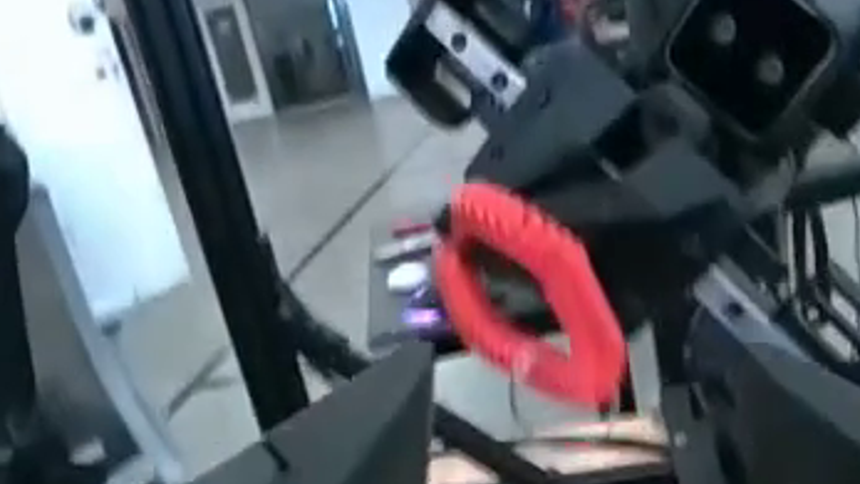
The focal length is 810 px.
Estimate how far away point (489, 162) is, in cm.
23.6
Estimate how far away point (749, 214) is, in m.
0.22
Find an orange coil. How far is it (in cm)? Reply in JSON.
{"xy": [496, 222], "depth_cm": 17.5}
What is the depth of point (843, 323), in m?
0.23
